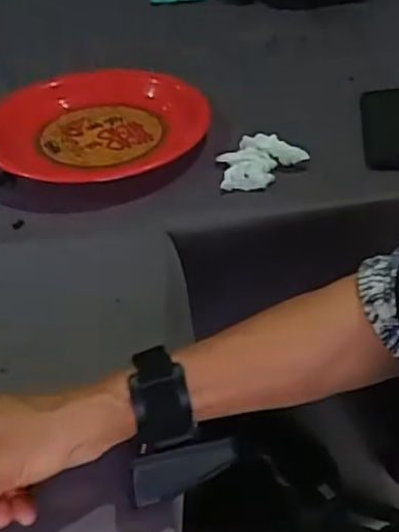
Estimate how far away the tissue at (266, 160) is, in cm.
69.4
